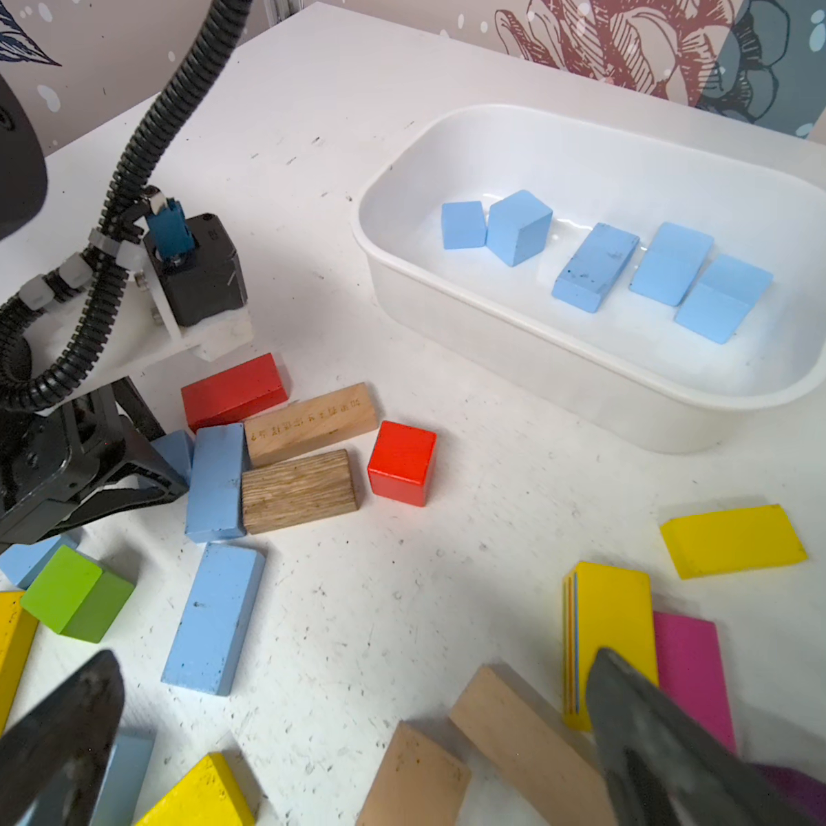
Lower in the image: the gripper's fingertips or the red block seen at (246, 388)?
the gripper's fingertips
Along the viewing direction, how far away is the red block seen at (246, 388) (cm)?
approx. 28.5 centimetres
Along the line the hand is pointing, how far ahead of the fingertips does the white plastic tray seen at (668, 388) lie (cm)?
approx. 11.5 centimetres
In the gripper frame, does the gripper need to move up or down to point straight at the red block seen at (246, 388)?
down
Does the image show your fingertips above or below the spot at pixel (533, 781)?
above
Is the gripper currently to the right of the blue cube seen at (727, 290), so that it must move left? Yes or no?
no
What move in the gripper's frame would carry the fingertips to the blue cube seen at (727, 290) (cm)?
right by 20.4 centimetres; up by 2.8 centimetres; forward by 19.5 centimetres
